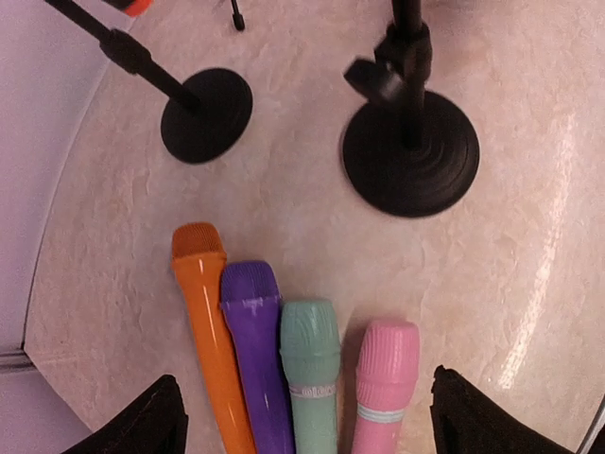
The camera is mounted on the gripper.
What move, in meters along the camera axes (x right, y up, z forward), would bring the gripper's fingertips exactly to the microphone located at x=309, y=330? (0.003, -0.021, 0.131)
